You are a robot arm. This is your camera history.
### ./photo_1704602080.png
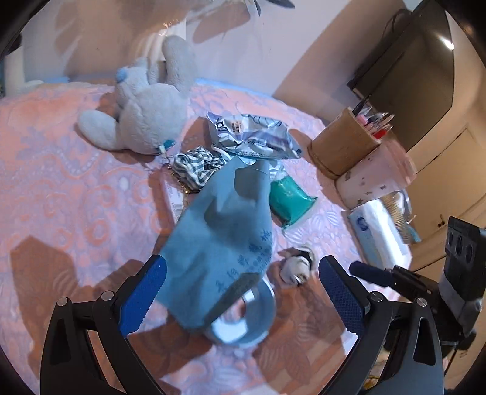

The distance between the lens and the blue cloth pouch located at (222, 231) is 14 cm.
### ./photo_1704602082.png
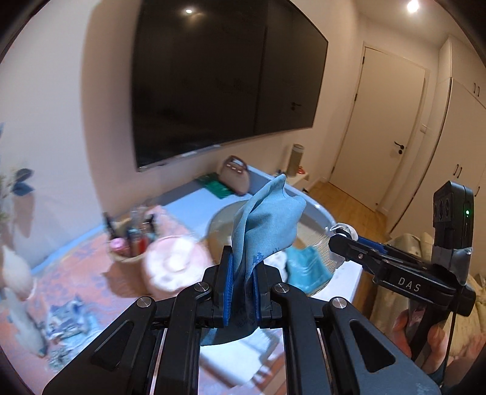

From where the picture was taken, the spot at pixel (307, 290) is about 30 cm away.
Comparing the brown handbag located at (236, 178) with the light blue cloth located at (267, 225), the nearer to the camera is the light blue cloth.
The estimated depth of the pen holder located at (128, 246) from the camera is 22 cm.
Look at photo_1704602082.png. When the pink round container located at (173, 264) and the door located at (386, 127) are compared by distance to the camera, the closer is the pink round container.
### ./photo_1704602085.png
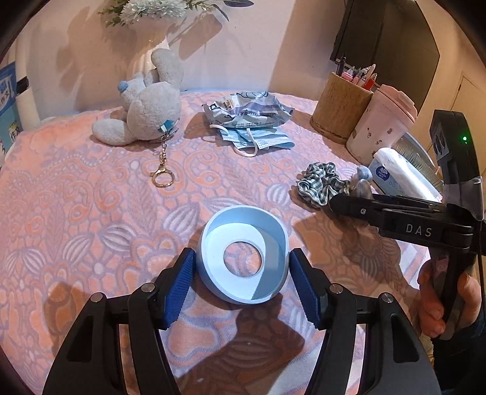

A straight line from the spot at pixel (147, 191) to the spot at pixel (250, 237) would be 10 cm long.
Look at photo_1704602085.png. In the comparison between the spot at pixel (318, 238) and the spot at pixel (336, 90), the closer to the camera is the spot at pixel (318, 238).
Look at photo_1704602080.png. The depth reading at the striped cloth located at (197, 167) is 15 cm.
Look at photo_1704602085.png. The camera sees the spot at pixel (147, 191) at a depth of 15 cm.
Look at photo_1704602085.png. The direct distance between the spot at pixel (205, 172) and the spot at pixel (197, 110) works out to 15 cm.
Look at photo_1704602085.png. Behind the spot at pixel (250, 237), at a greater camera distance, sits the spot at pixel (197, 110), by 13 cm.
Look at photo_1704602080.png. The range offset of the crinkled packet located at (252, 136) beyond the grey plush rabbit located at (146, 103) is 7 cm.
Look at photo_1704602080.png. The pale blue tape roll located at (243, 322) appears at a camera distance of 13 cm.
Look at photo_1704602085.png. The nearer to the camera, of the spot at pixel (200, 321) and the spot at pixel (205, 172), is the spot at pixel (200, 321).
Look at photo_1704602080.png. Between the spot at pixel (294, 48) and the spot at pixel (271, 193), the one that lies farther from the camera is the spot at pixel (294, 48).
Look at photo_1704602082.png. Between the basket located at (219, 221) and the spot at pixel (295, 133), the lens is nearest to the basket located at (219, 221).
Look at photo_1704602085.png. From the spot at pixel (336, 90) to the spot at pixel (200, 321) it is 35 cm.
